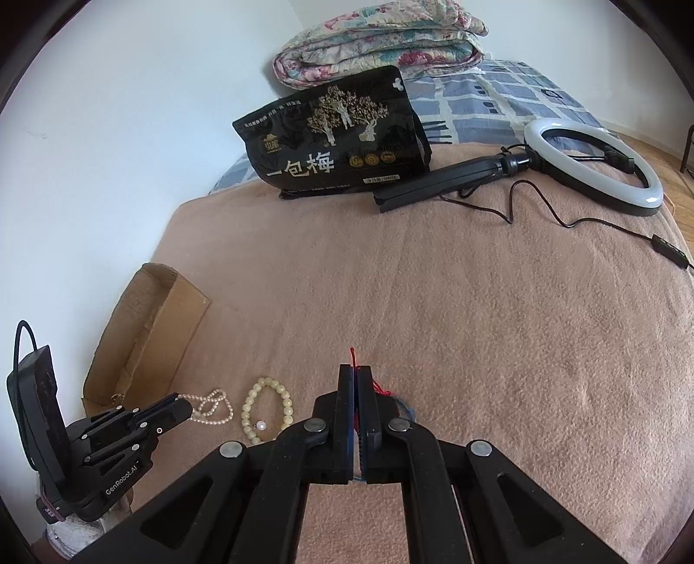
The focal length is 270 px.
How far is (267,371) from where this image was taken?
0.24m

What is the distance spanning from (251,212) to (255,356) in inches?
10.46

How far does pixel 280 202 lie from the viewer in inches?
15.36

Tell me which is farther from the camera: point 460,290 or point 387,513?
point 460,290

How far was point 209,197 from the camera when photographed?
51.1 cm

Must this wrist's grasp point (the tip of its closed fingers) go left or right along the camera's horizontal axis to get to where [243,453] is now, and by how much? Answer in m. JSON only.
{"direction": "left", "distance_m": 0.031}

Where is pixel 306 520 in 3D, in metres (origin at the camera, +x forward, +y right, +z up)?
(0.152, -0.033, -0.168)

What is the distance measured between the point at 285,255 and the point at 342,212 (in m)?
0.09

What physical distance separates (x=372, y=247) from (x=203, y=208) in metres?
0.43

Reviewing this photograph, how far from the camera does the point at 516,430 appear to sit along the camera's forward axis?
0.465ft

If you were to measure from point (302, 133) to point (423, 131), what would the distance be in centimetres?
14.6

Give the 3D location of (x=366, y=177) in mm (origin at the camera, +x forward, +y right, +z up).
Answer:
(304, 21, 153)

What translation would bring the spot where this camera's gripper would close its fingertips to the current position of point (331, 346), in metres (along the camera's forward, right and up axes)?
(0.099, -0.016, -0.002)

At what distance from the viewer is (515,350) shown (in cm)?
17.1

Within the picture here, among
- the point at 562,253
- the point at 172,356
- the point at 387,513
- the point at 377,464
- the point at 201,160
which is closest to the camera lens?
the point at 377,464

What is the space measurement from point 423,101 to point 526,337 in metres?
0.62

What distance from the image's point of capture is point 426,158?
0.28 m

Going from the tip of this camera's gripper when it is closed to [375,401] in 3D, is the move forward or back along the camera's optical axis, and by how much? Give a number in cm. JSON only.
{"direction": "back", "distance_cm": 3.7}

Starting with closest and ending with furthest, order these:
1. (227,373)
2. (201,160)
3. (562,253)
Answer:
(562,253)
(227,373)
(201,160)

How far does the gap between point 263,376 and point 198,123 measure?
2.384 feet

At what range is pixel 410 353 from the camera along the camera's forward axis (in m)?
0.20

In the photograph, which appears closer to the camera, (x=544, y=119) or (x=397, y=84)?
(x=397, y=84)

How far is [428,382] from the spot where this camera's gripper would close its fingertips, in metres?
0.08

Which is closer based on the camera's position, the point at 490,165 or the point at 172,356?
the point at 490,165

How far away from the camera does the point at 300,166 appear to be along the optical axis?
1.030 ft

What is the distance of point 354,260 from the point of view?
27.2cm

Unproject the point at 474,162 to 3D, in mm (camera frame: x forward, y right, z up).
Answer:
(256, 145, 162)
